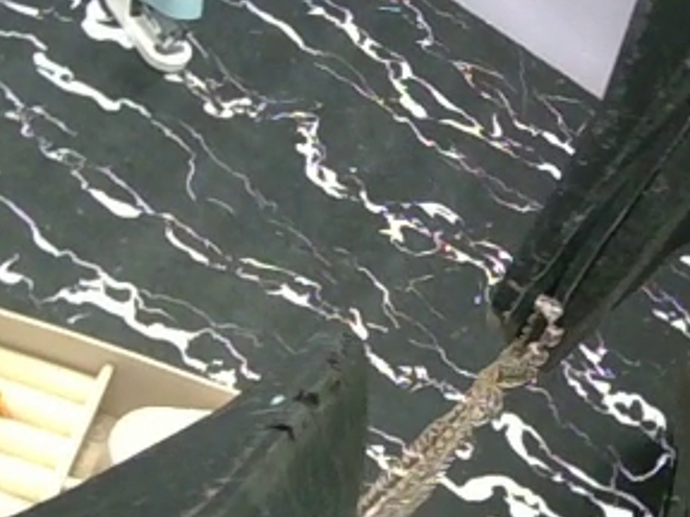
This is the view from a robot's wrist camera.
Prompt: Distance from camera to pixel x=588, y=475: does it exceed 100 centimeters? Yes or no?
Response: No

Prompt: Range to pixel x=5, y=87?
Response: It's 58 centimeters away.

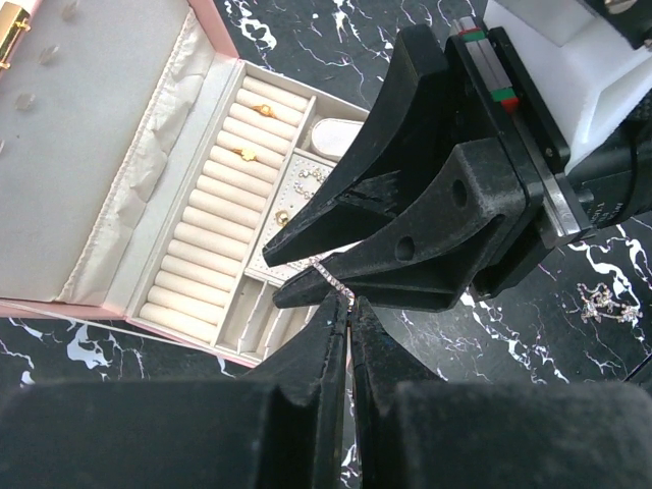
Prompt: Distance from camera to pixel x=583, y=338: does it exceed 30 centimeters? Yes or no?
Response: Yes

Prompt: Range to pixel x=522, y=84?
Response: It's 12 centimeters away.

